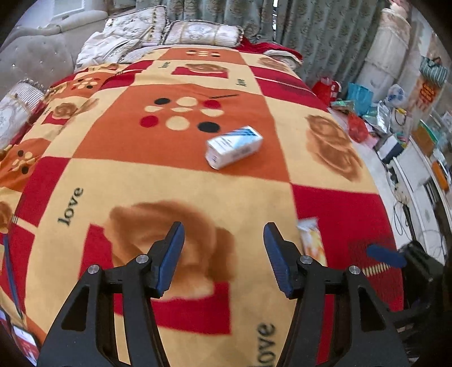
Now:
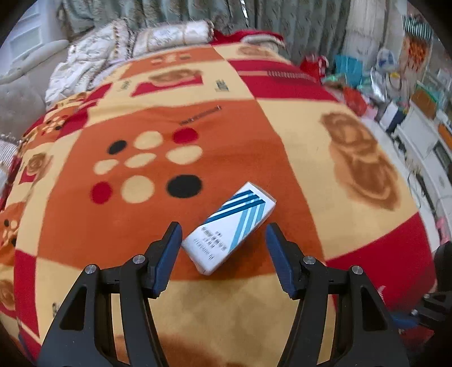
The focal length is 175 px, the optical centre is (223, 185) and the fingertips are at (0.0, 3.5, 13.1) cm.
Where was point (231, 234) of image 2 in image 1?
[236, 143]
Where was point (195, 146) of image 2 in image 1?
[218, 110]
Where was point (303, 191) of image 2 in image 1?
[281, 145]
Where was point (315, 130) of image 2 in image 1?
[298, 120]
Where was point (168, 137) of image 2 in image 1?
[201, 102]
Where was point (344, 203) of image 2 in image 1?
[309, 161]
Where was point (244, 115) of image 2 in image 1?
[253, 102]
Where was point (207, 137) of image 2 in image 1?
[227, 108]
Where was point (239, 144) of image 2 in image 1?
[247, 115]
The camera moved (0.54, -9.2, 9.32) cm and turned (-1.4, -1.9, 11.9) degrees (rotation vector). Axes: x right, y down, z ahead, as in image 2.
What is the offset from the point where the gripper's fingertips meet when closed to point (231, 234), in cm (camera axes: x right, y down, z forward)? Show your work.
Same point in image 1: (236, 143)
Lens distortion: small
With the camera's turn undone = (236, 143) rotated by (1.4, 1.9, -11.9) degrees = (232, 136)
Shift in y = 136 - 234 = -98 px
Pixels from centre = 136 - 185 = -49 px
Depth = (focal length * move down - pixels from centre * move ahead) / shift = (175 * (-9.2) - (-49) * 9.32) / (-98) = (-1610 - (-456.68)) / (-98) = -1153.32 / (-98) = 11.8 cm
Right of the camera = (x - centre x) * depth / focal length = (231 - 223) * 11.8 / 175 = 0.5 cm
Down from the camera = (y - centre y) * depth / focal length = (234 - 185) * 11.8 / 175 = 3.3 cm
Offset = (right, down, depth) - fingertips = (0.5, 3.3, 11.8) - (0.0, 3.5, 13.1) = (0.5, -0.2, -1.3) cm
Is that point where the fingertips would close? yes
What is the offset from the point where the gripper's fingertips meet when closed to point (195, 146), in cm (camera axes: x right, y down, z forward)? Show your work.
Same point in image 1: (218, 110)
Lens distortion: too large to triangulate
Estimated depth ~ 19.7 cm
Right of the camera = (x - centre x) * depth / focal length = (195 - 223) * 19.7 / 175 = -3.2 cm
Down from the camera = (y - centre y) * depth / focal length = (146 - 185) * 19.7 / 175 = -4.4 cm
Offset = (right, down, depth) - fingertips = (-3.2, -4.4, 19.7) - (0.0, 3.5, 13.1) = (-3.2, -7.9, 6.6) cm
Is that point where the fingertips would close? no
